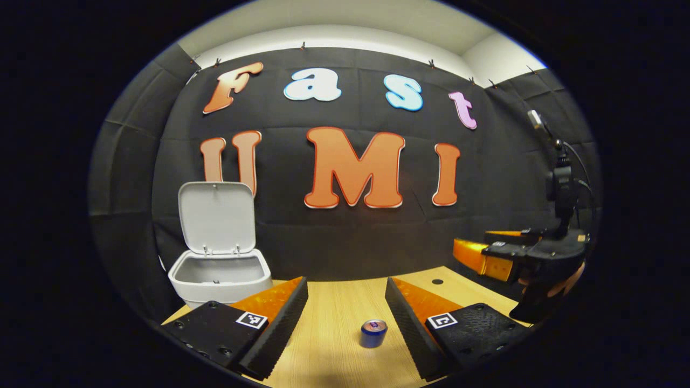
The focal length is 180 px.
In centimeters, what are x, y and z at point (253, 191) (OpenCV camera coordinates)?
(-36.0, -2.4, 61.1)

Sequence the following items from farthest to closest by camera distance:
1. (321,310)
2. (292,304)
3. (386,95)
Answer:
(386,95)
(321,310)
(292,304)

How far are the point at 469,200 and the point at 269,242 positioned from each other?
3.276 ft

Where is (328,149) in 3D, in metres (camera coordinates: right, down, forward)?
(-0.060, -0.202, 0.622)

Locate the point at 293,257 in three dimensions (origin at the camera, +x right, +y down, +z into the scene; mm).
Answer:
(-217, 294, 668)

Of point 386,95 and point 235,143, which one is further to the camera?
point 386,95

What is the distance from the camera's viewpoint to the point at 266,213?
2.066ft

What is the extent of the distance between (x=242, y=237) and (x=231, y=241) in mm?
38

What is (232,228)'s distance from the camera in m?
0.400

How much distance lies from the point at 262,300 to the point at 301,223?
574 millimetres

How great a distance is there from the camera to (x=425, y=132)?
0.678 metres

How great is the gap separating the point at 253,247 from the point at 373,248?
1.590 feet

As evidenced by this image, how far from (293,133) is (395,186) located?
0.472 m

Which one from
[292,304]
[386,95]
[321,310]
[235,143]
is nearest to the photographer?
[292,304]

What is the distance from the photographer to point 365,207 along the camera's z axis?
0.676 meters

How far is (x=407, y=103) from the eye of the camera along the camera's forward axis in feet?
2.162

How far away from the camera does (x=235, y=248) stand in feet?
1.333

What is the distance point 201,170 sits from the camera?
22.95 inches

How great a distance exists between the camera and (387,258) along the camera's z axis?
0.721 m

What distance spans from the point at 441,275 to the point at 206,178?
1239 mm

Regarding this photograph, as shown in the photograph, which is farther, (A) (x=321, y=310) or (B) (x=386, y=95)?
(B) (x=386, y=95)

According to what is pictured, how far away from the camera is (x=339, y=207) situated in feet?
2.175

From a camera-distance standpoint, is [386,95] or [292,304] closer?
[292,304]
